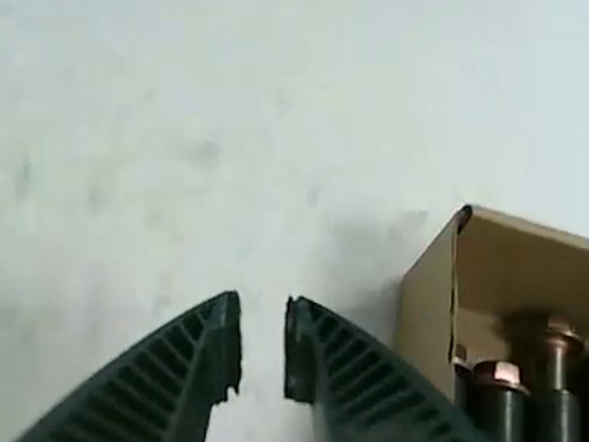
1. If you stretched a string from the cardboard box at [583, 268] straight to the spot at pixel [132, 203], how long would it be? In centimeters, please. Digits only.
15.2
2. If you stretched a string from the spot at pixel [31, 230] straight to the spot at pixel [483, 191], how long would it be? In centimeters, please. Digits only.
17.6
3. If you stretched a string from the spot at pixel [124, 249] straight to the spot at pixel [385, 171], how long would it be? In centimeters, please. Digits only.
10.9
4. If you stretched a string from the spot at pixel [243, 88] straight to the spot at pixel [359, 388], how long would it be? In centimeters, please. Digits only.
19.9
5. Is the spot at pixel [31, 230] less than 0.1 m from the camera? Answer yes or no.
No
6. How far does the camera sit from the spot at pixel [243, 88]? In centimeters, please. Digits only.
28.2
